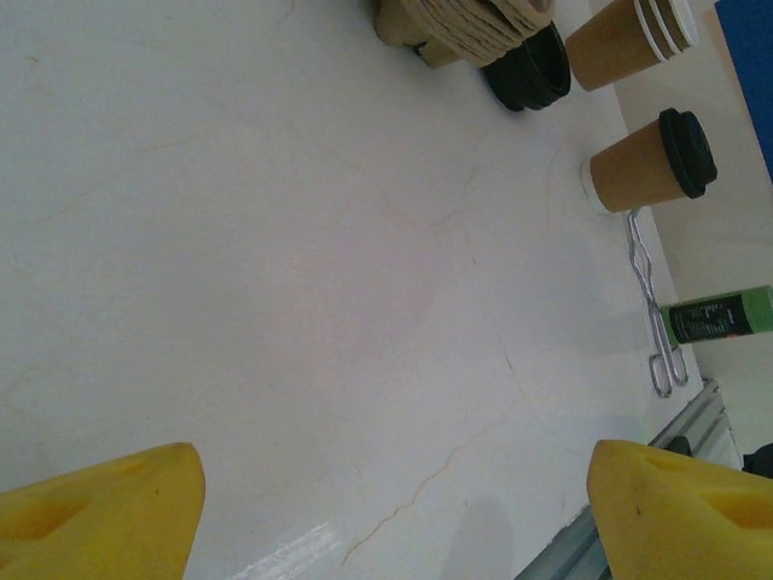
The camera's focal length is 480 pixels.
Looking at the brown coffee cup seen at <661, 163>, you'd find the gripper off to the left in this shot.
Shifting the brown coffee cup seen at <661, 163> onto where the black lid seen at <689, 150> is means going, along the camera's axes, 0.7 inches to the right, 0.3 inches up and 0.6 inches back.
